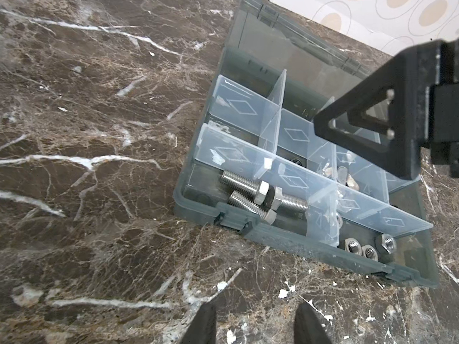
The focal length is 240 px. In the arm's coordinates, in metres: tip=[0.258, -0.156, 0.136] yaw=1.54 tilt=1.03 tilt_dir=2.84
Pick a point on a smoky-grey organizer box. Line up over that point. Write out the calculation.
Smoky-grey organizer box: pixel (282, 75)
Spot straight below the gripper: (187, 324)
Gap right in the picture ≈ 0.071 m
Gap up in the picture ≈ 0.249 m
Picture right, in the arm's axes = (cos(yaw), sin(yaw)) = (cos(1.54), sin(1.54)) = (0.031, 1.000)
Picture up, in the arm's axes = (-sin(yaw), cos(yaw)) = (-1.000, 0.031)
Move = gap right · picture right + gap up · picture up = 0.071 · (0.031, 1.000) + 0.249 · (-1.000, 0.031) = (-0.247, 0.079) m
Target = tip + move = (0.258, -0.156) + (-0.247, 0.079) = (0.011, -0.077) m
Distance to move = √((-0.247)² + 0.079²) = 0.259 m
Lined up before moving (within 0.02 m)? 0.259 ≥ 0.02, so no
